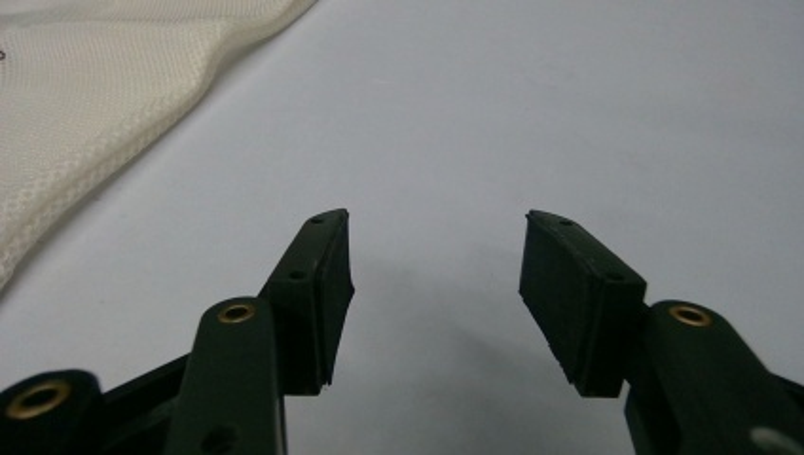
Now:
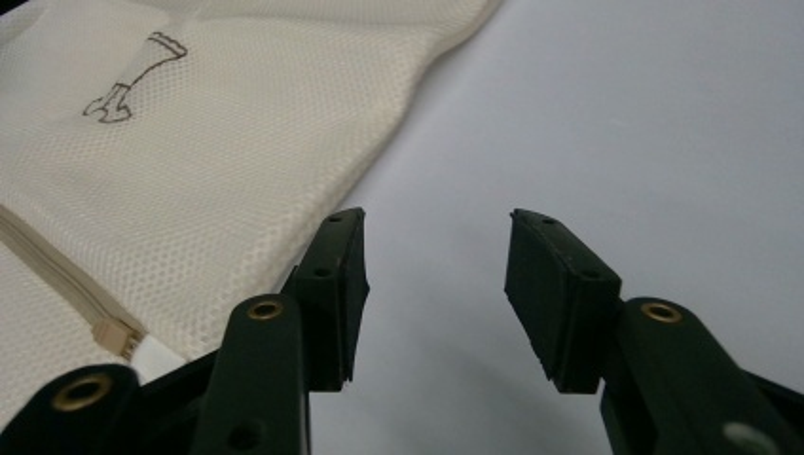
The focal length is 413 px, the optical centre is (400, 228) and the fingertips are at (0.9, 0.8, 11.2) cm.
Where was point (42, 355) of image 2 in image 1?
out of view
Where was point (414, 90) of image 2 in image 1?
[212, 70]
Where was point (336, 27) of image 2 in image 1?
[149, 24]
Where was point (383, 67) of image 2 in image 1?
[182, 50]
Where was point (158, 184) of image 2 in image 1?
out of view
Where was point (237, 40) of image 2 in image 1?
[58, 43]
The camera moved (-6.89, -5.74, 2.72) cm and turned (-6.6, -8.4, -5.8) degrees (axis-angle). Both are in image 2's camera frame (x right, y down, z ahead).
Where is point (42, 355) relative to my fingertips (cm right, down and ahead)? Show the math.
In image 1: out of view, so can't triangulate
Depth ≈ 16.5 cm
Right of the camera = (x − centre x) × depth ÷ focal length = (42 − 400) × 16.5 ÷ 413 = -14.3 cm
Down from the camera = (y − centre y) × depth ÷ focal length = (355 − 228) × 16.5 ÷ 413 = 5.1 cm
From the fingertips = (right, down, depth) − fingertips = (-14.3, 5.1, 16.5) − (0.9, 0.8, 11.2) = (-15.2, 4.3, 5.3) cm
Would the fingertips close on that exact spot? no
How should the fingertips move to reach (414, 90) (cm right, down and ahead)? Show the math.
In image 1: (212, 70)
Lens distortion: small
Without the rotation = (212, 70) rotated by (6.6, 8.4, 5.8) degrees = (292, 7)
Parallax in x = 292 − 414 = -122 px
Pixels from centre = 292 − 400 = -108 px
Depth = (focal length × move right − pixels from centre × move ahead) ÷ parallax = (413 × (-6.89) − (-108) × 2.72) ÷ (-122) = (-2845.57 − (-293.76)) ÷ (-122) = -2551.81 ÷ (-122) = 20.9 cm
Right of the camera = (x − centre x) × depth ÷ focal length = (414 − 400) × 20.9 ÷ 413 = 0.7 cm
Down from the camera = (y − centre y) × depth ÷ focal length = (90 − 228) × 20.9 ÷ 413 = -7.0 cm
From the fingertips = (right, down, depth) − fingertips = (0.7, -7.0, 20.9) − (0.9, 0.8, 11.2) = (-0.2, -7.8, 9.7) cm
Would the fingertips close on that exact spot? no
